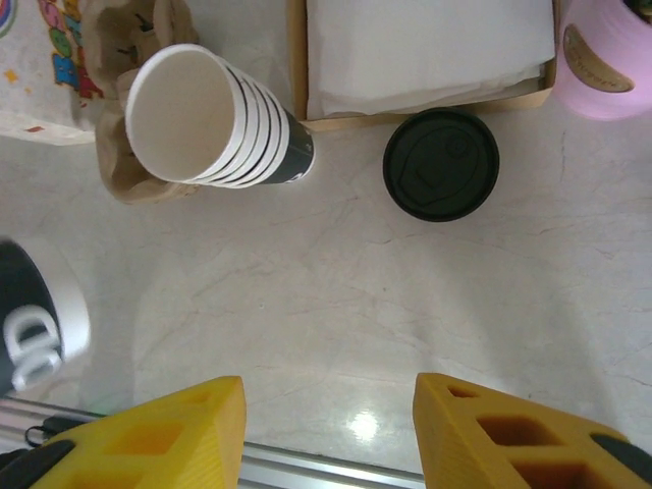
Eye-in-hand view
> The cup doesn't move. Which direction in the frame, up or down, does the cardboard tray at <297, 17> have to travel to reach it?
down
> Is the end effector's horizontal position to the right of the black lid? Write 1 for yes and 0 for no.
0
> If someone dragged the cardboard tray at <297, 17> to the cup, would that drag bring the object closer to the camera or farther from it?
closer
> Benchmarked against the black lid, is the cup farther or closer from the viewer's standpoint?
closer
